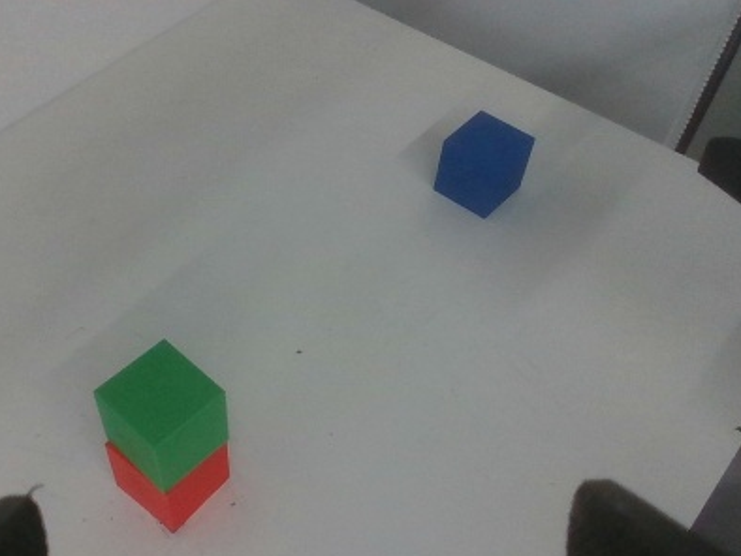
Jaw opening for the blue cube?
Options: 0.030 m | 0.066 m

0.066 m

